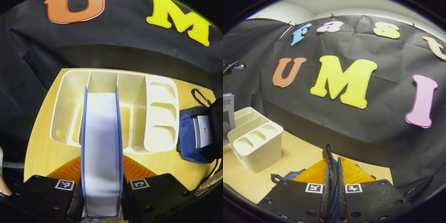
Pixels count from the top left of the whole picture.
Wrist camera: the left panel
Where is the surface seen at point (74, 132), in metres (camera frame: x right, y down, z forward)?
(-0.139, 0.092, 0.368)

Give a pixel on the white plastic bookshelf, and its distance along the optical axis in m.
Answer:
(160, 116), 0.264 m

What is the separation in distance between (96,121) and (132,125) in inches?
11.28

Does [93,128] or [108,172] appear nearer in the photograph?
[108,172]

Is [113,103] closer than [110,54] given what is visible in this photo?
Yes

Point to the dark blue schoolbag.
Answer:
[190, 145]

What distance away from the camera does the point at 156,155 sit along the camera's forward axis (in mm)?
340

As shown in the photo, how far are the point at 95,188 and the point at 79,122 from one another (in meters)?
0.339

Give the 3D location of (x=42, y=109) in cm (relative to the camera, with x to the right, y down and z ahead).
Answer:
(-33.6, -1.2, 41.9)

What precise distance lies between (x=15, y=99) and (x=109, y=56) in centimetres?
66.4

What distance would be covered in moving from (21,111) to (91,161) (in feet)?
2.546

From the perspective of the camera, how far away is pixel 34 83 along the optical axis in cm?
55.1

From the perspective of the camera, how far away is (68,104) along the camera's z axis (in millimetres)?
331

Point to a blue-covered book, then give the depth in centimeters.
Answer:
(101, 145), 10.7 centimeters

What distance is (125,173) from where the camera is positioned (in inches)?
3.50

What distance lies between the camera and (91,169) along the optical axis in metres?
0.091

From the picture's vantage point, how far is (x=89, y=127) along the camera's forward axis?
0.386ft

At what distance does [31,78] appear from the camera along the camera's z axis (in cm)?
51.2

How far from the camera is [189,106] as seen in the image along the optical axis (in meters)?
0.447

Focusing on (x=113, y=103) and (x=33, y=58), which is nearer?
(x=113, y=103)
